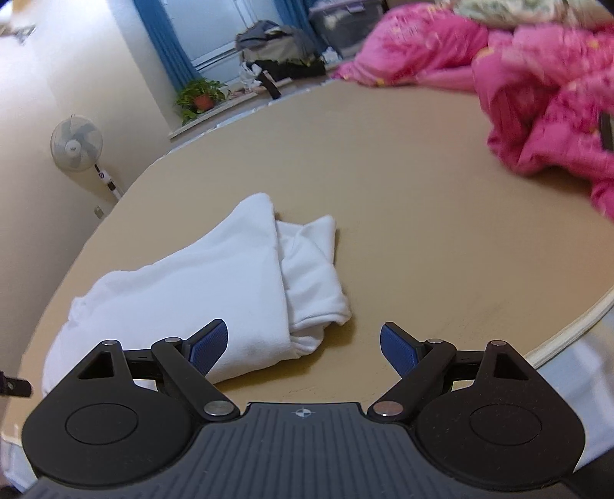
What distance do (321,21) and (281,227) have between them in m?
2.157

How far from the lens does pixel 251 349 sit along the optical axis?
9.99 inches

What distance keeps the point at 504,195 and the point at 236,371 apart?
396 mm

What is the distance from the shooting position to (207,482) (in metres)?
0.035

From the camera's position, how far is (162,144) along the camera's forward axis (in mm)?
1849

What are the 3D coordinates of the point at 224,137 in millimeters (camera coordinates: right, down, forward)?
(-345, -516, 1132)

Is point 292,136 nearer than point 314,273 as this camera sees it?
No

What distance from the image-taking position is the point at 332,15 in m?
1.517

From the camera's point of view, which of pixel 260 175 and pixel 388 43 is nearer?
pixel 260 175

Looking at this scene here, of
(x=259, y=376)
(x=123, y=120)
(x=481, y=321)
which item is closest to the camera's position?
(x=481, y=321)

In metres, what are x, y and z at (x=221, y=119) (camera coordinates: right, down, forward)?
(-0.598, -1.000, 1.850)

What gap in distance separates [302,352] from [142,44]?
274.8 centimetres

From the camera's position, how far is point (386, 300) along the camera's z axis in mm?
275

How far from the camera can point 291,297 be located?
278 millimetres

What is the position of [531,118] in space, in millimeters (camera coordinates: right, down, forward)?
(321, -196, 271)

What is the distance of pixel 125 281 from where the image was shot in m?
0.437

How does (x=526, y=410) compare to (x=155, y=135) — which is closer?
(x=526, y=410)

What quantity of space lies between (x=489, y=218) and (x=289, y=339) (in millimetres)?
274

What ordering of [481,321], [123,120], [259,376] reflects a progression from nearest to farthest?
[481,321] → [259,376] → [123,120]

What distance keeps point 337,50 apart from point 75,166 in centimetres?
210.0

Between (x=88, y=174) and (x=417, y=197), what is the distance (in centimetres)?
228.2

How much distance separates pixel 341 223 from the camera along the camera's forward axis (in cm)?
39.2

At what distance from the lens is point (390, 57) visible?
0.823m
